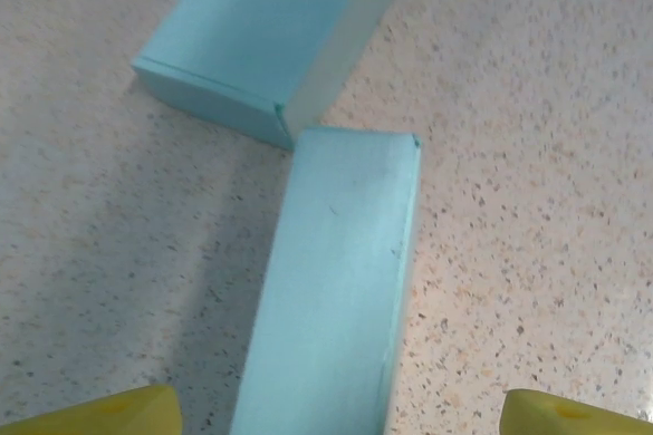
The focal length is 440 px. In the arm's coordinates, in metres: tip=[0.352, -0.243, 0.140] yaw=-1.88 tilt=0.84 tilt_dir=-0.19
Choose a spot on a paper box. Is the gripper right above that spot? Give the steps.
Paper box: pixel (332, 320)
Going straight down, the gripper lands at: (351, 412)
Offset right in the picture ≈ -0.005 m
Offset up in the picture ≈ 0.025 m
Picture right, in the arm's axes = (cos(yaw), sin(yaw)) = (cos(-1.88), sin(-1.88)) = (-0.304, -0.953)
Picture up, in the arm's axes = (-sin(yaw), cos(yaw)) = (0.953, -0.304)
Move = offset right * picture right + offset up * picture up = -0.005 * (-0.304, -0.953) + 0.025 * (0.953, -0.304) = (0.025, -0.003) m
Target = tip + move = (0.352, -0.243) + (0.025, -0.003) = (0.377, -0.246) m
Distance to move = sqrt(0.025^2 + (-0.003)^2) = 0.025 m
Lined up (within 0.02 m)? 0.025 >= 0.02, so no
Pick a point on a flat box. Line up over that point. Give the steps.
Flat box: pixel (257, 51)
Going straight down, the gripper lands at: (351, 412)
Offset right in the picture ≈ -0.058 m
Offset up in the picture ≈ 0.188 m
Picture right, in the arm's axes = (cos(yaw), sin(yaw)) = (cos(-1.88), sin(-1.88)) = (-0.304, -0.953)
Picture up, in the arm's axes = (-sin(yaw), cos(yaw)) = (0.953, -0.304)
Move = offset right * picture right + offset up * picture up = -0.058 * (-0.304, -0.953) + 0.188 * (0.953, -0.304) = (0.197, -0.002) m
Target = tip + move = (0.352, -0.243) + (0.197, -0.002) = (0.549, -0.245) m
Distance to move = sqrt(0.197^2 + (-0.002)^2) = 0.197 m
Lined up before the move (within 0.02 m)? 0.197 >= 0.02, so no
